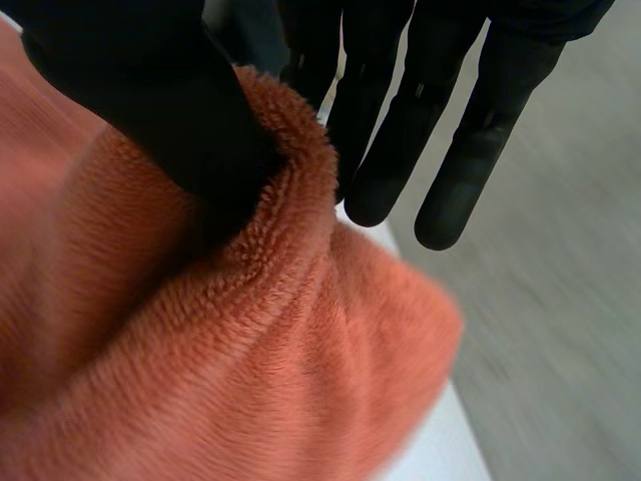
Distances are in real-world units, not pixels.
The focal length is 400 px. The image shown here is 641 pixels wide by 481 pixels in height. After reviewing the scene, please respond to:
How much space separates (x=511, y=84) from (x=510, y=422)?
606 mm

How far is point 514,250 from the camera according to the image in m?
0.620

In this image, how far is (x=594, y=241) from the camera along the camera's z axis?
1.852 ft

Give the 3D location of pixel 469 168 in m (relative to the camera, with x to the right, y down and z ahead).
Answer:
(0.045, -0.020, 0.117)

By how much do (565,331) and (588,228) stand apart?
6.01 inches

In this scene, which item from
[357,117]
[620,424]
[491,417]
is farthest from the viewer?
[491,417]

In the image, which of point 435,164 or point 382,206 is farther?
point 435,164

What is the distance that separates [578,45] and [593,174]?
0.730ft

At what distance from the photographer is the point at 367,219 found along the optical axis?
0.134 metres

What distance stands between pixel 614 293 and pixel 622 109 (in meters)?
0.273

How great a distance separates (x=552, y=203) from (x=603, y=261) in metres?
0.108

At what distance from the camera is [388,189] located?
0.130 metres

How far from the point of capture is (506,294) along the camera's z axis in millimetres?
612

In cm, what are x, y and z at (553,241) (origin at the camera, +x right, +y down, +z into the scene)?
(35.7, 0.5, 59.3)

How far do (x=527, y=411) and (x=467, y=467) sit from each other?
139 millimetres

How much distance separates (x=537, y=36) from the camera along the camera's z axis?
3.72 inches

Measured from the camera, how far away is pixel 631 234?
542 millimetres

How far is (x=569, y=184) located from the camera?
0.598m

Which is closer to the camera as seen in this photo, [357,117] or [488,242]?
[357,117]

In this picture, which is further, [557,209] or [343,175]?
[557,209]

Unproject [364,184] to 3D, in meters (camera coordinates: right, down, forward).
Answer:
(0.015, -0.017, 0.130)

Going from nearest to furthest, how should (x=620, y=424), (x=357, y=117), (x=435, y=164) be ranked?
1. (x=357, y=117)
2. (x=620, y=424)
3. (x=435, y=164)

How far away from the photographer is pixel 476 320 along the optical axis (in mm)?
628
